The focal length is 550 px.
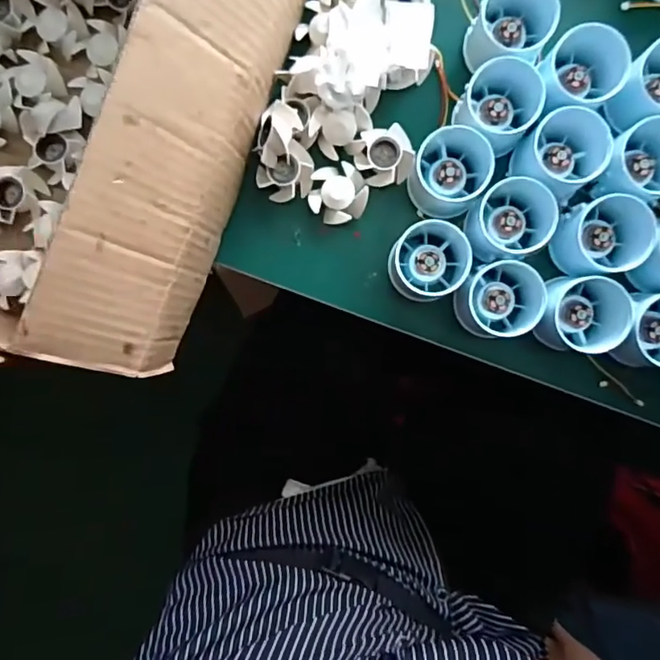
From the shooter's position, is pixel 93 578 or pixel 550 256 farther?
pixel 93 578

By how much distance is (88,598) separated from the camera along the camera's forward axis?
2.280ft

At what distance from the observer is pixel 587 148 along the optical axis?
39.3 centimetres

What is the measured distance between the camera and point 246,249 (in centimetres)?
41.9

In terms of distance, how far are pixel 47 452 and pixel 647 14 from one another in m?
0.75

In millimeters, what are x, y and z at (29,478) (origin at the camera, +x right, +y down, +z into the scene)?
(-359, 177, 652)

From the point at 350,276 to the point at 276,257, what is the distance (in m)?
0.06

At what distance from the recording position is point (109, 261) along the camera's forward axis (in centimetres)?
33.5

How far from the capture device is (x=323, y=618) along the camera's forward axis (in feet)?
1.48

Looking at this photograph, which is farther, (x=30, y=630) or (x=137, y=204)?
(x=30, y=630)

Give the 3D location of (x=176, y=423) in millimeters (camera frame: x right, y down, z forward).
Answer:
(-228, 139, 811)

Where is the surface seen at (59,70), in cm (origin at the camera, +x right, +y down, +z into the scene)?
(-20.5, -19.7, 41.4)

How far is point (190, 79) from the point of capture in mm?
334

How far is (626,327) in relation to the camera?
0.36 metres

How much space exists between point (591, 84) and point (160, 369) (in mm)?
381

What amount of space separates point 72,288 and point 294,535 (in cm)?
32.1

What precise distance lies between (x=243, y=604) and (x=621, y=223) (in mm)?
402

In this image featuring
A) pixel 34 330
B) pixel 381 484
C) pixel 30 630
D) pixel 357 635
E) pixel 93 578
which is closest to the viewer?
pixel 34 330

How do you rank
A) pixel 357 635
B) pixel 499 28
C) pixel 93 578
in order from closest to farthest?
pixel 499 28
pixel 357 635
pixel 93 578

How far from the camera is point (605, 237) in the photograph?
38.3cm

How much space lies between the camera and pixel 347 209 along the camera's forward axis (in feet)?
1.34

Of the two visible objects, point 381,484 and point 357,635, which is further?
point 381,484

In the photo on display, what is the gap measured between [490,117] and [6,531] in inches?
26.09
